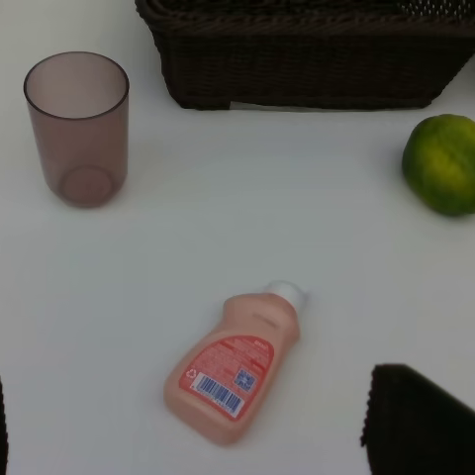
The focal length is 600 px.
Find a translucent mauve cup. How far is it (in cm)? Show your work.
Location: (76, 91)
Edge pixels: (76, 52), (76, 206)
Size in the image = 206 - 52 = 154 px
Real size ≈ 11.1 cm
Depth = focal length * real size / size in the image = 600 * 11.1 / 154 = 43.2 cm
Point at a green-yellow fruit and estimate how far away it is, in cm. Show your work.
Location: (441, 155)
Edge pixels: (440, 116), (440, 213)
Size in the image = 213 - 116 = 97 px
Real size ≈ 7.5 cm
Depth = focal length * real size / size in the image = 600 * 7.5 / 97 = 46.4 cm
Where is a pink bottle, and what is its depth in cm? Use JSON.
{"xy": [219, 385], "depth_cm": 35.5}
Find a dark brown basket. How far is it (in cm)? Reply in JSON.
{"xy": [292, 53], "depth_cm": 47.1}
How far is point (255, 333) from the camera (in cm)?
37.4
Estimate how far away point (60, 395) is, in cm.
37.9
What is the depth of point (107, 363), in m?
0.39
